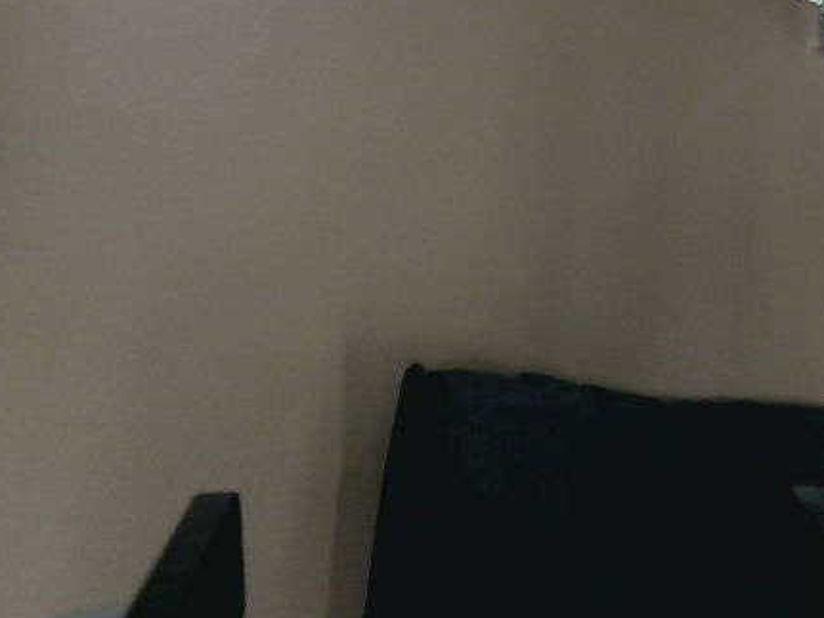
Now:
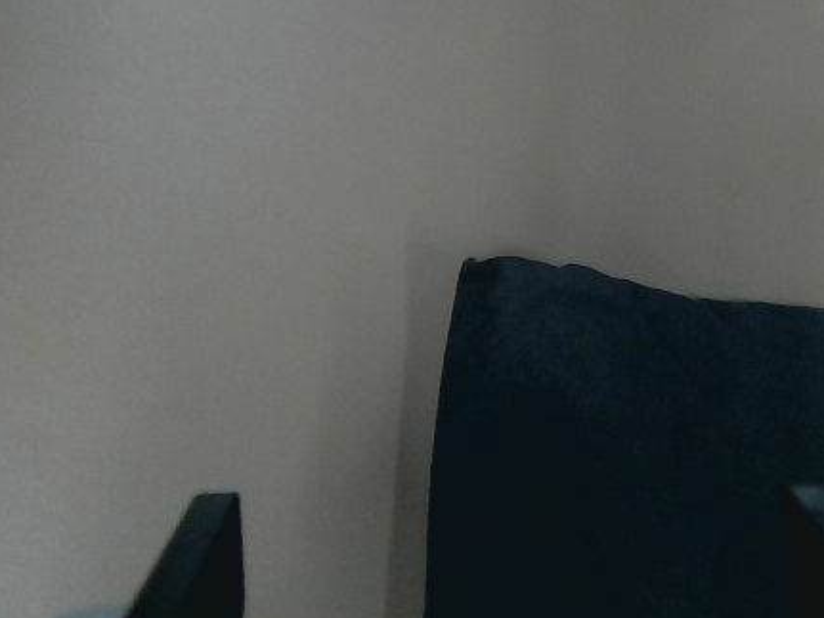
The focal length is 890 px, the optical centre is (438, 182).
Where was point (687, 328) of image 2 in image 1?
[660, 435]
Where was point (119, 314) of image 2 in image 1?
[3, 442]
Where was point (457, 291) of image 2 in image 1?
[400, 401]
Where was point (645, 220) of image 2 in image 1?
[615, 309]
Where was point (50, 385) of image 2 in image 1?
out of view
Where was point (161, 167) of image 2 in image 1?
[60, 265]
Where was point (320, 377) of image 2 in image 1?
hidden
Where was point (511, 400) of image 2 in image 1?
[457, 531]
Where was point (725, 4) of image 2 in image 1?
[706, 61]
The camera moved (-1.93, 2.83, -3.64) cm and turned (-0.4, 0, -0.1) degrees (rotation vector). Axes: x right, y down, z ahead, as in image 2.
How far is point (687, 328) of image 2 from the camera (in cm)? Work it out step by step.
In image 1: (660, 435)
Lens distortion: small
Without the rotation = (660, 435) rotated by (0.4, 0, 0.1) degrees = (659, 429)
Disparity in y = 429 − 328 = 101 px
Pixels from centre = 429 − 182 = 247 px
Depth = (focal length × move down − pixels from centre × move ahead) ÷ disparity = (890 × 2.83 − 247 × (-3.64)) ÷ 101 = (2518.7 − (-899.08)) ÷ 101 = 3417.78 ÷ 101 = 33.8 cm
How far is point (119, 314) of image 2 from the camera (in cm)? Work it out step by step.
In image 1: (3, 442)
Lens distortion: small
Without the rotation = (3, 442) rotated by (0.4, 0, 0.1) degrees = (3, 435)
Disparity in y = 435 − 314 = 121 px
Pixels from centre = 435 − 182 = 253 px
Depth = (focal length × move down − pixels from centre × move ahead) ÷ disparity = (890 × 2.83 − 253 × (-3.64)) ÷ 121 = (2518.7 − (-920.92)) ÷ 121 = 3439.62 ÷ 121 = 28.4 cm
